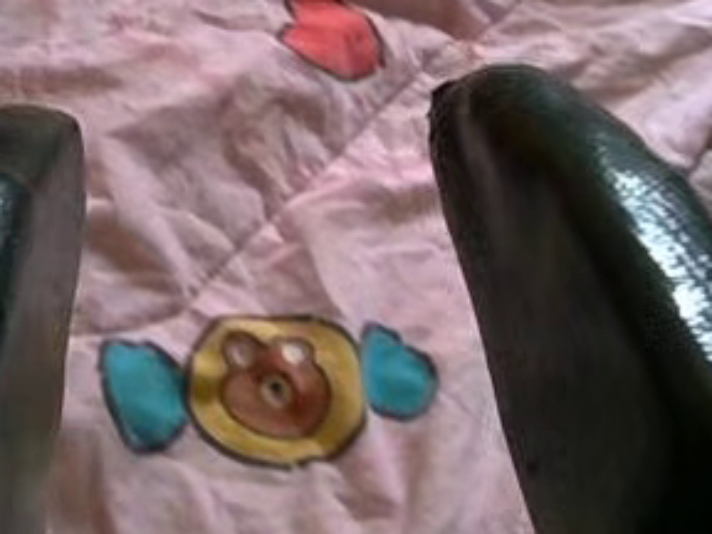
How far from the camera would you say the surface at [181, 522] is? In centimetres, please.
It's about 36.3 centimetres away.

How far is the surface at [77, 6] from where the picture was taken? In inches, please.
Its depth is about 21.9 inches.

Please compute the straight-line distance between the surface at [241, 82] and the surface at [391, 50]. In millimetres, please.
Around 99 millimetres, point to point.

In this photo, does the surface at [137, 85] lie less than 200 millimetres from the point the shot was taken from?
no

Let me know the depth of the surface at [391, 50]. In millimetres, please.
Looks like 521 millimetres.

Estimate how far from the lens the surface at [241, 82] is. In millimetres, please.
Somewhere near 461 millimetres.

